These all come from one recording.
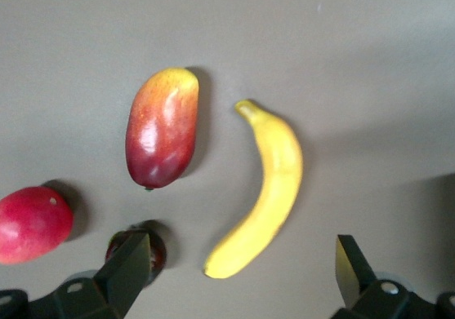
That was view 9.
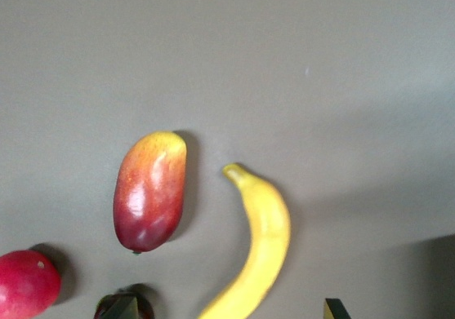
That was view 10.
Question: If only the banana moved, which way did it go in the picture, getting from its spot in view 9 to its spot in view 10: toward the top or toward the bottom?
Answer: toward the bottom

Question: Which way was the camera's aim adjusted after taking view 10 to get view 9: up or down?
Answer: down

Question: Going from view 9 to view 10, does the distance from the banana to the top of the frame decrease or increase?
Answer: increase

